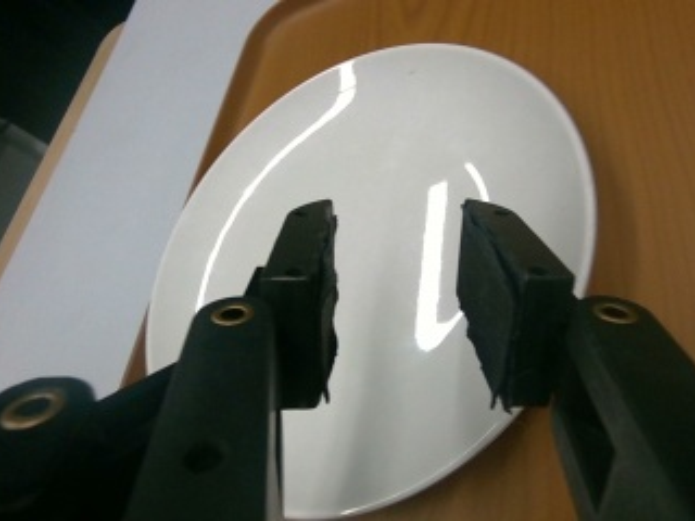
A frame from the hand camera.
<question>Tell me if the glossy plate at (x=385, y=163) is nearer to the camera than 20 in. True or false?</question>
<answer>true</answer>
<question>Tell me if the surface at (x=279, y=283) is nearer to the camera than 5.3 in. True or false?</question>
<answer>true</answer>
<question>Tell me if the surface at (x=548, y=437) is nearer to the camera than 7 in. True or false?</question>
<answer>true</answer>
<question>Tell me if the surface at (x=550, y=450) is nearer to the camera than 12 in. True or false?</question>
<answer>true</answer>
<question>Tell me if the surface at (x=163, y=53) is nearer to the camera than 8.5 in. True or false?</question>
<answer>false</answer>
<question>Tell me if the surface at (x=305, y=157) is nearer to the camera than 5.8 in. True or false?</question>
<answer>false</answer>
